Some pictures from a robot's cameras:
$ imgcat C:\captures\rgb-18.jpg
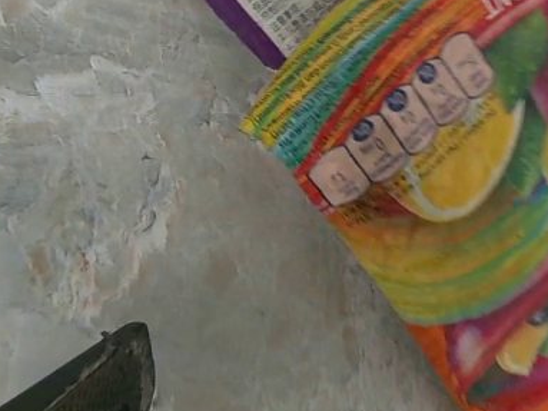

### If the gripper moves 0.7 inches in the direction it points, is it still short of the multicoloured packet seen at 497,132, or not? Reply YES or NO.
YES

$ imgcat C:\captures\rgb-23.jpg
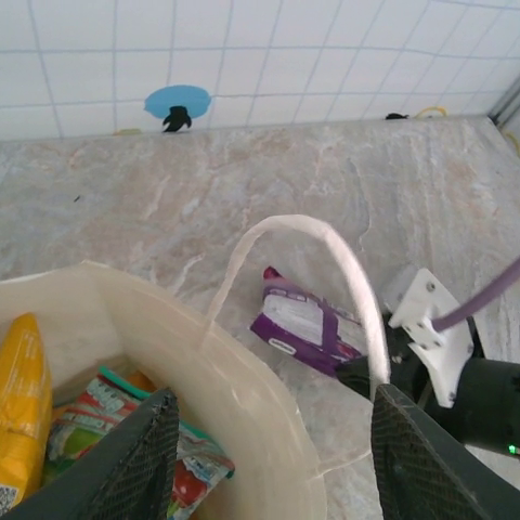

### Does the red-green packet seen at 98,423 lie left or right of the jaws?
left

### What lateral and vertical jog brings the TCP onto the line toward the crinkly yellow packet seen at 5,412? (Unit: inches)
4.9 left, 3.1 down

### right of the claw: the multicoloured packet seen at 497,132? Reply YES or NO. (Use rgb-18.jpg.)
YES

